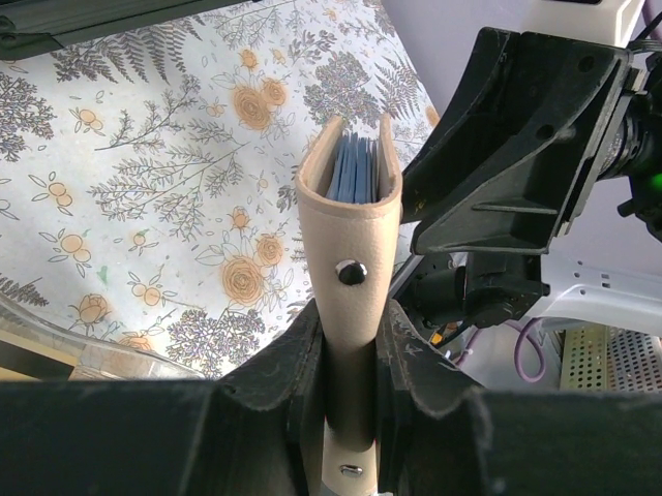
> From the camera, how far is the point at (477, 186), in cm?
20.1 cm
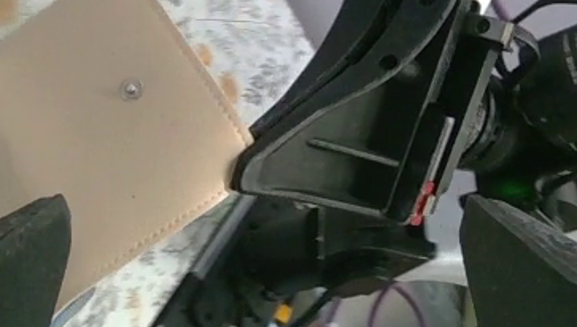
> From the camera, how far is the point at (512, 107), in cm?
35.0 cm
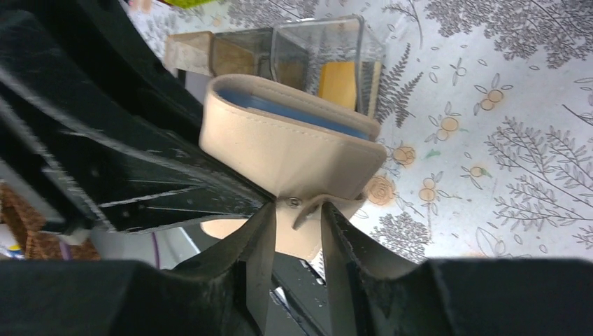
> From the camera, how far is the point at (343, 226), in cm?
10.8 cm
